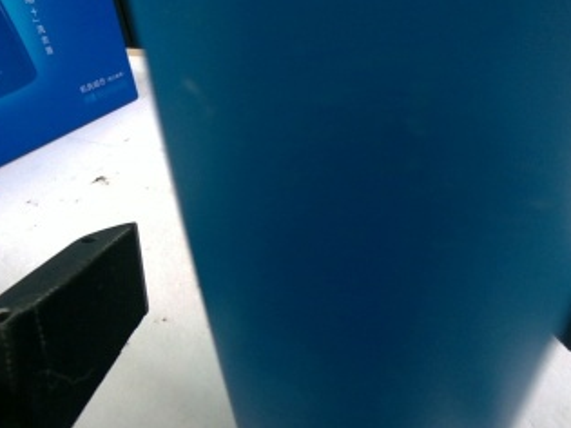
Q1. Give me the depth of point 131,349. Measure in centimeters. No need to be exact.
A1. Point 131,349 sits about 16 cm away.

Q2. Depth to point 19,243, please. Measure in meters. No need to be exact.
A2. Point 19,243 sits about 0.22 m away.

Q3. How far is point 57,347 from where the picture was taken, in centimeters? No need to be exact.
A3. I'd estimate 7 cm.

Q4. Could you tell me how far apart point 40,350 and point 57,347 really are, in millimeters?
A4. Around 4 mm, point to point.

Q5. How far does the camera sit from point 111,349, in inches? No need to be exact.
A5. Point 111,349 sits about 3 in away.

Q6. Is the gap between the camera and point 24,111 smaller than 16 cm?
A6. no

